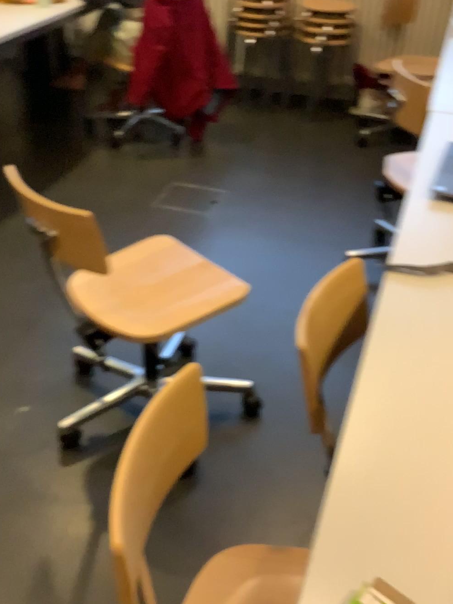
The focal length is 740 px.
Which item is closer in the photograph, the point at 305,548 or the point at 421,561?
the point at 421,561

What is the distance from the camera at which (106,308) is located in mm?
1860

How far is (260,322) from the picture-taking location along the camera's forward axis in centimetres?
259

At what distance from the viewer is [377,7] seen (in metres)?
4.45

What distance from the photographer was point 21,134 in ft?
13.1

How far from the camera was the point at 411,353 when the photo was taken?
1.22m

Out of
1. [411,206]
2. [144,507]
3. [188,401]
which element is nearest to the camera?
[144,507]

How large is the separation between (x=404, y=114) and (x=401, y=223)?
1012mm

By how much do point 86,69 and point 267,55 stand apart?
4.29 ft

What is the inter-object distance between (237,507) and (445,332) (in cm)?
83

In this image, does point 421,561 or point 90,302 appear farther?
point 90,302

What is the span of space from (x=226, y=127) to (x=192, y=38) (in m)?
0.64

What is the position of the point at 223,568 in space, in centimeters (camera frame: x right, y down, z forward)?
(-1, 45, 124)

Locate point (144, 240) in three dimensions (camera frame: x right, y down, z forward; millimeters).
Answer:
(-243, -182, 2172)

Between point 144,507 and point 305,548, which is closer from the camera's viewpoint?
point 144,507

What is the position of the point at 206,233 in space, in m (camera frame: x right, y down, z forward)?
(-0.09, -0.29, 3.15)

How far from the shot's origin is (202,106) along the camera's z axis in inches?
155

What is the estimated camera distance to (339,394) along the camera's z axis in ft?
7.55

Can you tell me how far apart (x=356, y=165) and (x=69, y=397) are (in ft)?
7.43

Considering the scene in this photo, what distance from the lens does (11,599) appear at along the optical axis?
1.61m

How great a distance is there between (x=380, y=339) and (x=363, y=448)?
0.91 ft

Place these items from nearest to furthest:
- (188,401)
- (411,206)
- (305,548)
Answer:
(188,401)
(305,548)
(411,206)

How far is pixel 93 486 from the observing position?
1895 millimetres
